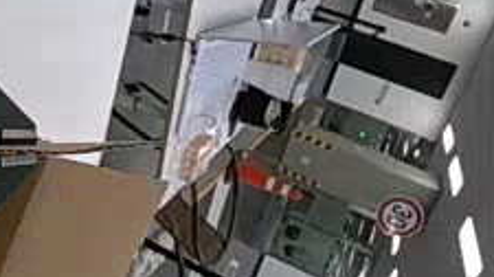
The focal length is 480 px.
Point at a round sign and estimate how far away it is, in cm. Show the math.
Position in the image: (402, 218)
Opposite edges: (378, 216), (424, 216)
Apparent size = 424 - 378 = 46 px
True size: about 44.5 cm
Distance from the camera = focal length * true size / apparent size = 480 * 44.5 / 46 = 464.3 cm
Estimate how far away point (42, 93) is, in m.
0.44
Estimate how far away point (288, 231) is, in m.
11.38
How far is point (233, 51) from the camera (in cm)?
123.2
